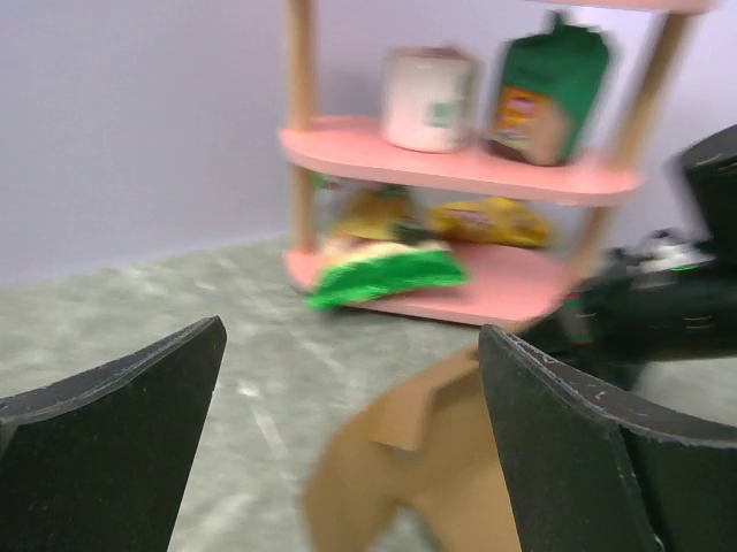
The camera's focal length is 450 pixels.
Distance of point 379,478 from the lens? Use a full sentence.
The camera sees point 379,478 at a depth of 326 mm.

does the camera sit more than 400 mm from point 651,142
Yes.

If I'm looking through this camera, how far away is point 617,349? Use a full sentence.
Point 617,349 lies at roughly 264 mm from the camera.

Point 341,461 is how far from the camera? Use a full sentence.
Measured from the camera, point 341,461 is 308 mm away.

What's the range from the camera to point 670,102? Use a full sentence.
The depth of point 670,102 is 635 mm.

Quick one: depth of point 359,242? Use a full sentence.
The image puts point 359,242 at a depth of 522 mm.

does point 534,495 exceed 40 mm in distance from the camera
Yes.

